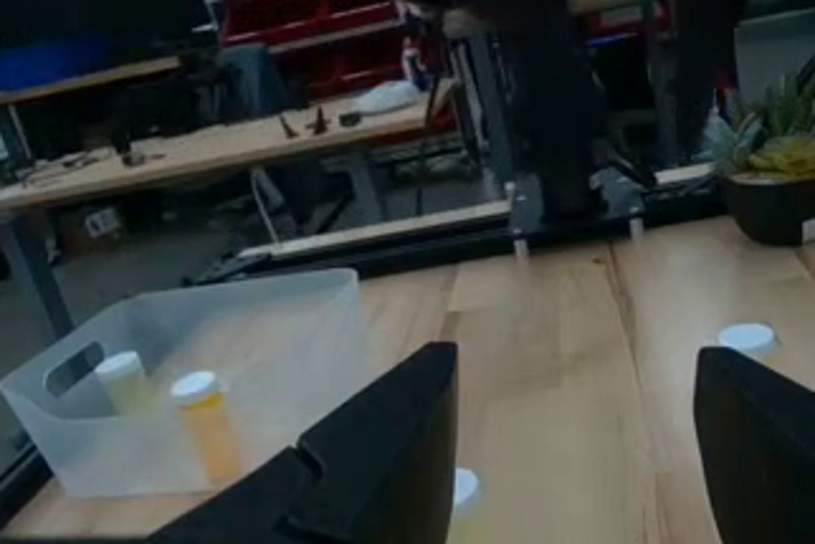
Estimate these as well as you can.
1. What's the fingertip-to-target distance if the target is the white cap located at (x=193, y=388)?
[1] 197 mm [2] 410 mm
2
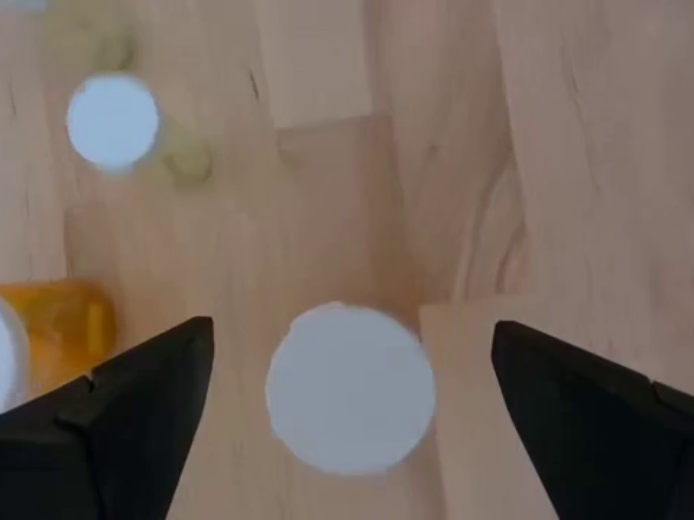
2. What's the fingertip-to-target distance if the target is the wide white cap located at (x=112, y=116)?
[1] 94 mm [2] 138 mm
1
